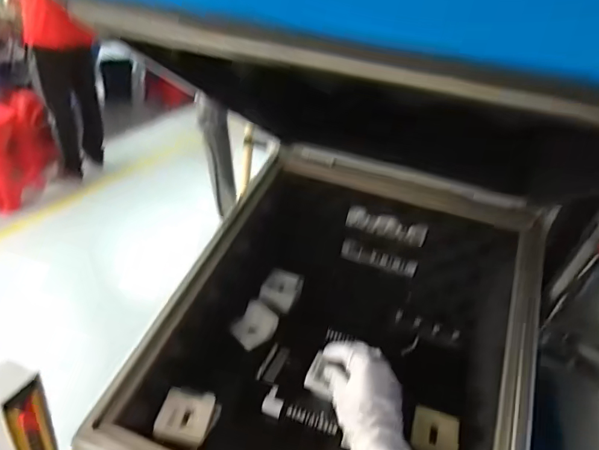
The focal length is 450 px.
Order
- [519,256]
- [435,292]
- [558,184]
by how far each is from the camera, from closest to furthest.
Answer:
[558,184], [519,256], [435,292]

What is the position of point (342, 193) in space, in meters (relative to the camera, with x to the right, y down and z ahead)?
(0.063, -0.045, 0.659)

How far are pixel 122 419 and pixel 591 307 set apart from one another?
0.558 meters

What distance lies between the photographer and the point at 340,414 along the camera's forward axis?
0.457 metres

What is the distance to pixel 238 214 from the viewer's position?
61.3cm

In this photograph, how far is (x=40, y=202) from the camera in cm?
235.8

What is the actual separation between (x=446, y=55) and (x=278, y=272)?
396 mm

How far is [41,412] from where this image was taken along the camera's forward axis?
0.390 meters

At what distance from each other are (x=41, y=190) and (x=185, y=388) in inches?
87.65

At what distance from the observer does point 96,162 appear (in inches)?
101.92

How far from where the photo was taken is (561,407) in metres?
0.590

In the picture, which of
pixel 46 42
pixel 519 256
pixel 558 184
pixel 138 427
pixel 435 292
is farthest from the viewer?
pixel 46 42

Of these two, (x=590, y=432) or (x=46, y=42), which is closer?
(x=590, y=432)

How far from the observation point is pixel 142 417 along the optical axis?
1.472 ft

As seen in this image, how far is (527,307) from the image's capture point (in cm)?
50.1

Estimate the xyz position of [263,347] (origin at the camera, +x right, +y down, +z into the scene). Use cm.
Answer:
(-4.7, 15.9, 58.9)

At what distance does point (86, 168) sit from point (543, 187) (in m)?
2.506

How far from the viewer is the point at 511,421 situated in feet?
1.395

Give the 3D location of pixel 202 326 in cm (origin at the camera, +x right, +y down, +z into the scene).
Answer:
(-11.5, 12.0, 53.8)

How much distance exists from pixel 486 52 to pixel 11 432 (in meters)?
0.478

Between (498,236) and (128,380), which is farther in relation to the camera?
(498,236)

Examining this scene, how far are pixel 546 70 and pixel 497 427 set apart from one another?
317 mm

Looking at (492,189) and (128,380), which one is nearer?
(128,380)
